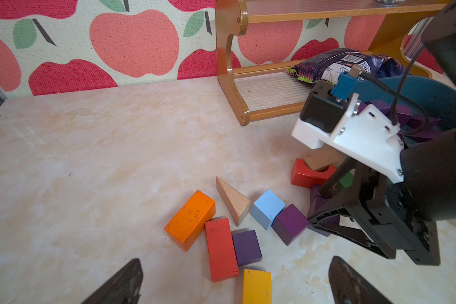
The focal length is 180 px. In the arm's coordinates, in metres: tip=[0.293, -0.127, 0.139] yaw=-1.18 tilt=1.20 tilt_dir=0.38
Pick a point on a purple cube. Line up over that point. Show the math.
Purple cube: at (248, 254)
Where the gripper would land: (229, 300)
Offset right in the picture ≈ 0.021 m
Offset up in the picture ≈ 0.039 m
Picture right, in the arm's axes = (cos(yaw), sin(yaw)) = (cos(-1.18), sin(-1.18)) = (0.381, -0.925)
Picture up, in the arm's axes = (-sin(yaw), cos(yaw)) = (0.925, 0.381)
Move = offset right * picture right + offset up * picture up = 0.021 * (0.381, -0.925) + 0.039 * (0.925, 0.381) = (0.044, -0.005) m
Goal = tip + move = (0.293, -0.127) + (0.044, -0.005) = (0.337, -0.132) m
Length of the move = sqrt(0.044^2 + (-0.005)^2) = 0.044 m
Lined up before moving (within 0.02 m)? 0.044 >= 0.02, so no
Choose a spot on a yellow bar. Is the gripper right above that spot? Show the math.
Yellow bar: at (257, 300)
Where the gripper would land: (229, 300)
Offset right in the picture ≈ 0.028 m
Offset up in the picture ≈ -0.001 m
Picture right, in the arm's axes = (cos(yaw), sin(yaw)) = (cos(-1.18), sin(-1.18)) = (0.381, -0.925)
Picture up, in the arm's axes = (-sin(yaw), cos(yaw)) = (0.925, 0.381)
Move = offset right * picture right + offset up * picture up = 0.028 * (0.381, -0.925) + (-0.001) * (0.925, 0.381) = (0.010, -0.026) m
Goal = tip + move = (0.293, -0.127) + (0.010, -0.026) = (0.303, -0.153) m
Length of the move = sqrt(0.010^2 + (-0.026)^2) = 0.028 m
Lined up (within 0.02 m)? 0.028 >= 0.02, so no
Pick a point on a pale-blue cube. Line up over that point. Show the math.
Pale-blue cube: at (268, 205)
Where the gripper would land: (229, 300)
Offset right in the picture ≈ 0.047 m
Offset up in the picture ≈ 0.088 m
Picture right, in the arm's axes = (cos(yaw), sin(yaw)) = (cos(-1.18), sin(-1.18)) = (0.381, -0.925)
Picture up, in the arm's axes = (-sin(yaw), cos(yaw)) = (0.925, 0.381)
Move = offset right * picture right + offset up * picture up = 0.047 * (0.381, -0.925) + 0.088 * (0.925, 0.381) = (0.099, -0.010) m
Goal = tip + move = (0.293, -0.127) + (0.099, -0.010) = (0.392, -0.137) m
Length of the move = sqrt(0.099^2 + (-0.010)^2) = 0.100 m
Lined up before moving (within 0.02 m)? 0.100 >= 0.02, so no
